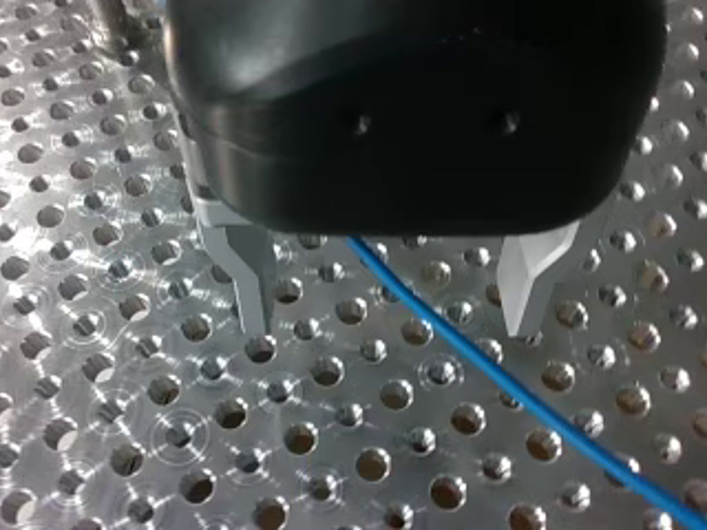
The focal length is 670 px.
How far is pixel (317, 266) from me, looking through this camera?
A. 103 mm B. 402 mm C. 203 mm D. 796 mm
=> C.
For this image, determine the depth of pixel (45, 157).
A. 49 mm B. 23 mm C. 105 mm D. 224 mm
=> D.
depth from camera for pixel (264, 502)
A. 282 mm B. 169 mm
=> B.
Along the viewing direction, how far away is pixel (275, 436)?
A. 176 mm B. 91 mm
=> A.
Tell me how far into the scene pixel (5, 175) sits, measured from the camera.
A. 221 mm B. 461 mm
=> A.
